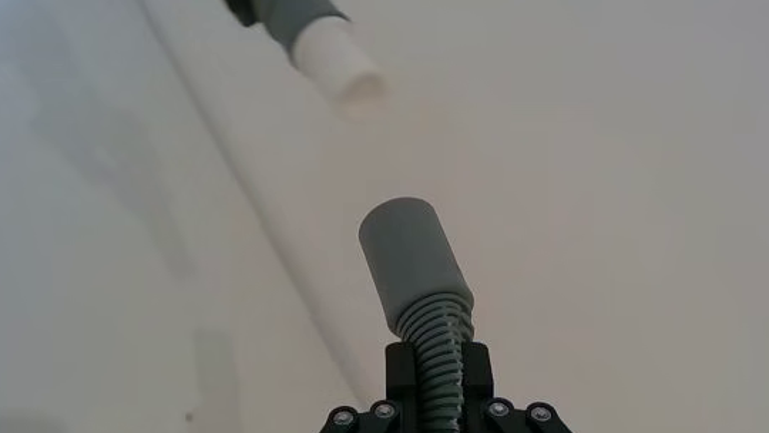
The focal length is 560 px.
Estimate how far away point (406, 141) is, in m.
0.50
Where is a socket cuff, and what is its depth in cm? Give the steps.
Position in the image: (412, 258)
Endpoints: (372, 276), (450, 249)
Span in pixels = √((450 − 372)² + (276 − 249)²) = 83 px
Real span ≈ 2.6 cm
Distance = focal length × real span ÷ span in pixels = 560 × 2.6 ÷ 83 = 17.5 cm
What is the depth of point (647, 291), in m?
0.41
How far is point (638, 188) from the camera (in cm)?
44.4
